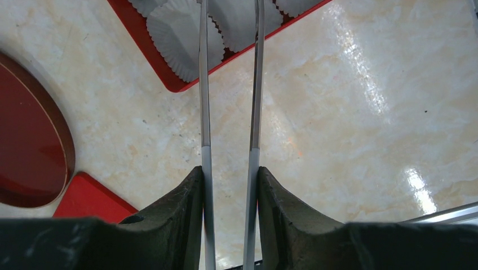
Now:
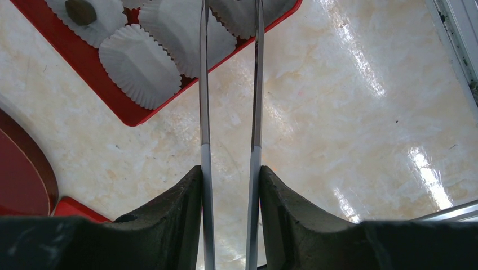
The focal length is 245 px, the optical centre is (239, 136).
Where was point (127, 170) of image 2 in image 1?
[150, 146]
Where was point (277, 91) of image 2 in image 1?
[313, 74]
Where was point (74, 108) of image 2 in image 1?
[107, 79]
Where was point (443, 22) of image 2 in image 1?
out of view
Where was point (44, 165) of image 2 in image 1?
[67, 136]
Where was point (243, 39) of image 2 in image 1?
[291, 17]
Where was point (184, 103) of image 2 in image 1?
[220, 80]
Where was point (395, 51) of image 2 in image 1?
[432, 41]
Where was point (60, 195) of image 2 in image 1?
[76, 170]
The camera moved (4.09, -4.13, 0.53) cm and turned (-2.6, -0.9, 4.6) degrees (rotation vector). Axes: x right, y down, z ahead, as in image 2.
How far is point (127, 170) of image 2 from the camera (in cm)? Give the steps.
In image 1: (150, 146)
Lens distortion: small
With the camera's turn undone = (150, 146) rotated by (2.6, 0.9, -4.6) degrees = (155, 142)
Parallax in x = 155 - 127 = 28 px
Pixels from centre = 155 - 239 = -84 px
Depth = (focal length × move right - pixels from centre × move ahead) / parallax = (245 × 4.09 - (-84) × 0.53) / 28 = (1002.05 - (-44.52)) / 28 = 1046.57 / 28 = 37.4 cm
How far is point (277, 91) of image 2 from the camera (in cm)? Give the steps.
In image 1: (313, 74)
Lens distortion: small
With the camera's turn undone = (313, 74) rotated by (2.6, 0.9, -4.6) degrees = (312, 56)
Parallax in x = 312 - 277 = 35 px
Pixels from centre = 312 - 239 = 73 px
Depth = (focal length × move right - pixels from centre × move ahead) / parallax = (245 × 4.09 - 73 × 0.53) / 35 = (1002.05 - 38.69) / 35 = 963.36 / 35 = 27.5 cm
